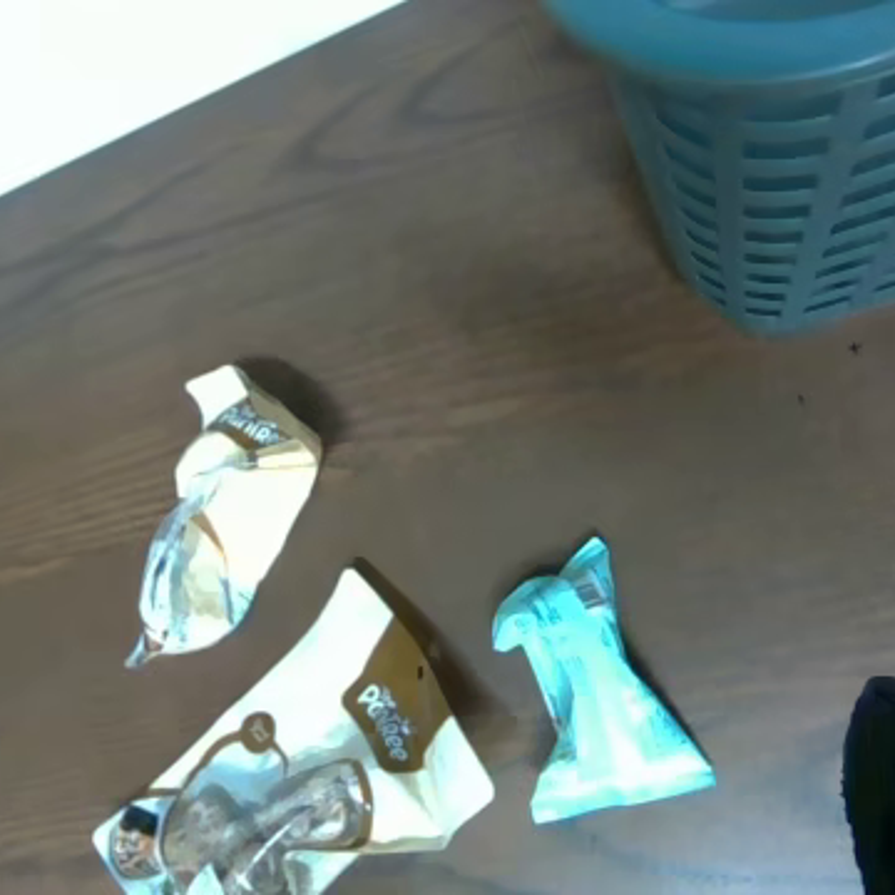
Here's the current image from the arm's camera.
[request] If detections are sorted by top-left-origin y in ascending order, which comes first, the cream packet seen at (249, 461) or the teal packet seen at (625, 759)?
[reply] the cream packet
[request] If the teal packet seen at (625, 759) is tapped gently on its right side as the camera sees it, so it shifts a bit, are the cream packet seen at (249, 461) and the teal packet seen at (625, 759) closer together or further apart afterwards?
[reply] closer together
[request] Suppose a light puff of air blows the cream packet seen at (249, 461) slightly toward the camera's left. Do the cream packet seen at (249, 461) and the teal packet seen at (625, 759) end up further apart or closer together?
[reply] further apart
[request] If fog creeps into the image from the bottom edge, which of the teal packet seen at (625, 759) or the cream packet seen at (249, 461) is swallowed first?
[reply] the teal packet
